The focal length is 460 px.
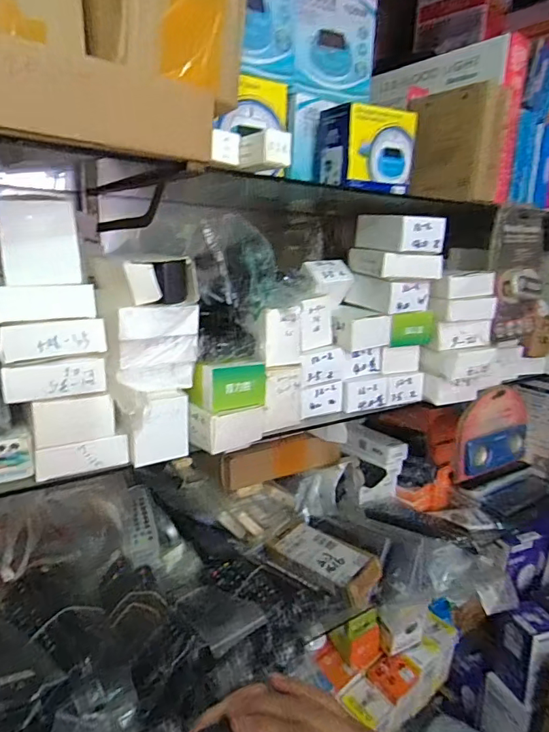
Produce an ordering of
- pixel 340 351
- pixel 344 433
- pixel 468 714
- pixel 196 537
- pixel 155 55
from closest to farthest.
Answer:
pixel 155 55 < pixel 340 351 < pixel 196 537 < pixel 344 433 < pixel 468 714

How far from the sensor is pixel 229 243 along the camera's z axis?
506 mm

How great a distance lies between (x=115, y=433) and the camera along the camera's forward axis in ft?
1.383

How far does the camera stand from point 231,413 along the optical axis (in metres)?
0.467

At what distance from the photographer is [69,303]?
1.285 ft

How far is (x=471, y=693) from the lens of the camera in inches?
40.87

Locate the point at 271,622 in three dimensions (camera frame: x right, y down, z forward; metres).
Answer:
(-0.004, 0.305, 0.546)

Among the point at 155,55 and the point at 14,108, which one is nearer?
the point at 14,108

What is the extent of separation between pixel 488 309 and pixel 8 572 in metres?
0.644

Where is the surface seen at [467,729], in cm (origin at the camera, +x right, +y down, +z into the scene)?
(39.6, 74.7, 94.7)

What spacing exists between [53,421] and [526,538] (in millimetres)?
1024

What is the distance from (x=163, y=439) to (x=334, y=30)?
57.7 cm

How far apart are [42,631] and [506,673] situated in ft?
3.133

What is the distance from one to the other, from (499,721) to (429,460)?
581 millimetres

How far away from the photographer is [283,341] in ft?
1.716

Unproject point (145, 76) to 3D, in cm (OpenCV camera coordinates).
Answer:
(-9.6, -21.5, 34.1)

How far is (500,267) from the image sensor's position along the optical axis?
2.126ft

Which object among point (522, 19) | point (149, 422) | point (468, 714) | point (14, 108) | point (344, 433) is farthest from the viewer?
point (468, 714)

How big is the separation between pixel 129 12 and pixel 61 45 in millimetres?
60

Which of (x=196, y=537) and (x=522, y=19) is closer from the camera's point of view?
(x=196, y=537)

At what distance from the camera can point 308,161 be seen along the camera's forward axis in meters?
0.628

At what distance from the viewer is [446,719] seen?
968 mm
